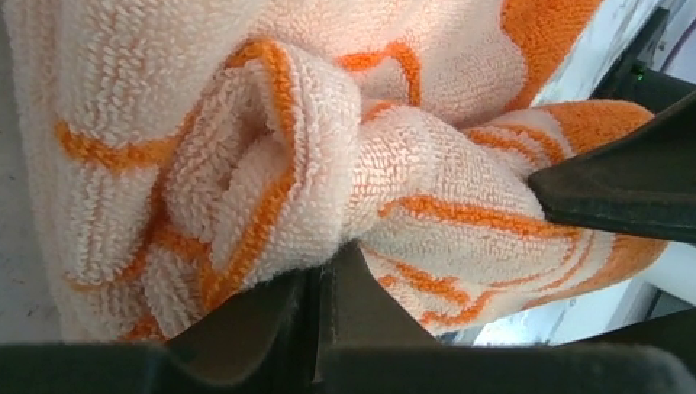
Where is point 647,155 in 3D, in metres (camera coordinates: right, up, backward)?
(0.073, 0.010, -0.153)

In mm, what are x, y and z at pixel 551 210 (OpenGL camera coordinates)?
(48, -3, -149)

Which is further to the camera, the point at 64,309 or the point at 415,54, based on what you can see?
the point at 415,54

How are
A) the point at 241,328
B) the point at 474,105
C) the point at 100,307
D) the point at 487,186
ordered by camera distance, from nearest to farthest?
the point at 241,328 → the point at 100,307 → the point at 487,186 → the point at 474,105

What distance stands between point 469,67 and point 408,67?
0.034m

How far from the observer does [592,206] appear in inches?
5.65

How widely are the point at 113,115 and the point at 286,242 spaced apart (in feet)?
0.107

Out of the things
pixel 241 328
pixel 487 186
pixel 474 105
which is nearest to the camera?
pixel 241 328

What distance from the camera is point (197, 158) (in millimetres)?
99

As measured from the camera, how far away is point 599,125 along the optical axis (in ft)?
0.591

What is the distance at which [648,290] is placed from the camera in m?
0.876

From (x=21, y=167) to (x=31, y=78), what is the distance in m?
0.022

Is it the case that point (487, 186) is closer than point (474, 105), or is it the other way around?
point (487, 186)

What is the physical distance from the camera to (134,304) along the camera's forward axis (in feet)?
0.362

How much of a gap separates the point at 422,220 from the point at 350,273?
25 millimetres

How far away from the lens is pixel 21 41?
8.1cm

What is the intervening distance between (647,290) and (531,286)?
2.638ft

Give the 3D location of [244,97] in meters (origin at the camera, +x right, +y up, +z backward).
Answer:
(-0.016, 0.016, -0.098)

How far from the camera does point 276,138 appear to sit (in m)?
0.098

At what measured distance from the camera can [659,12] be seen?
0.520 m

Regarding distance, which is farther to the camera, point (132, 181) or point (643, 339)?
point (643, 339)

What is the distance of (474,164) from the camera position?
13.7cm

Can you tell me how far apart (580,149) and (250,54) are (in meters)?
0.108
